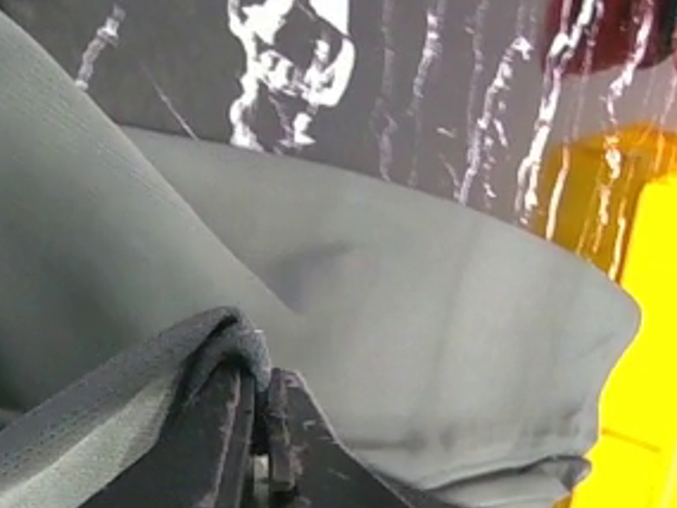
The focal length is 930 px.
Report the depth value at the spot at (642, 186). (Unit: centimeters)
61.6 centimeters from the camera.

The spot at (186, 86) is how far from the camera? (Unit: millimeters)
Maybe 217 millimeters.

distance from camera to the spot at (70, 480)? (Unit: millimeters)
The camera is 134 millimeters from the spot at (70, 480).

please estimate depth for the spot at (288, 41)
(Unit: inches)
Approximately 9.7 inches.

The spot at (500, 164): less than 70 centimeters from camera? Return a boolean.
true

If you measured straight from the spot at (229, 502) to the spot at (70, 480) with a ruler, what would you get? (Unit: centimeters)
Somewhere around 5.5 centimeters.

